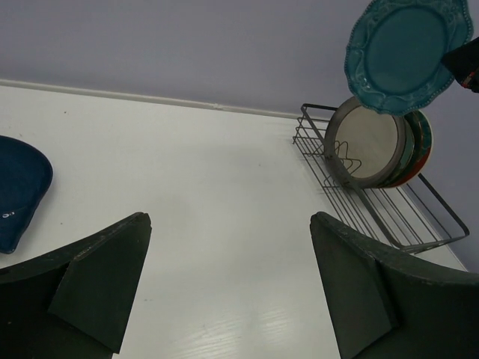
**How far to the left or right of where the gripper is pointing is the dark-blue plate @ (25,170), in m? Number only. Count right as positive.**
-0.320

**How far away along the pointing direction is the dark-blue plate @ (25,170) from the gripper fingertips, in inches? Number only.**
8.4

